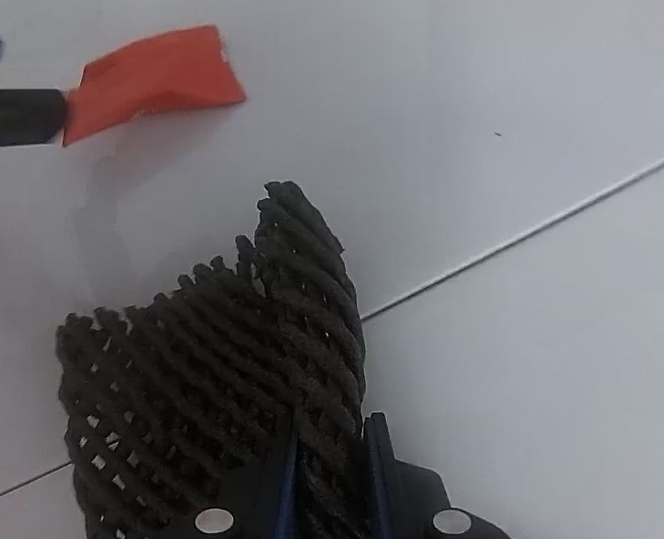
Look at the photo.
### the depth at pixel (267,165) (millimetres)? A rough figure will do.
Approx. 182 mm.

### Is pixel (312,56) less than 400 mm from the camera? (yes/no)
Yes.

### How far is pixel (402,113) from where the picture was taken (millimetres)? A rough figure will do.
Approx. 180 mm.

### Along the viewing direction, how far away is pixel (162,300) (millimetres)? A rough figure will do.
Approx. 150 mm.

